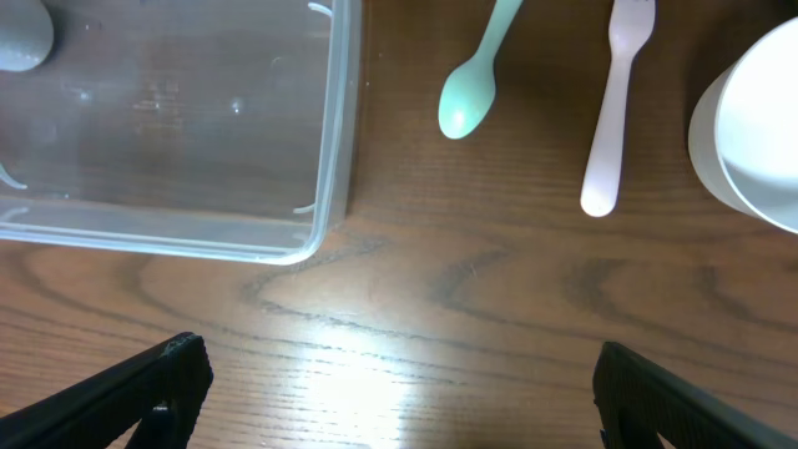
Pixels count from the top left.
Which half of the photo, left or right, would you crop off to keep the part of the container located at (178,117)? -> right
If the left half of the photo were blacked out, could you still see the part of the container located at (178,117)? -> no
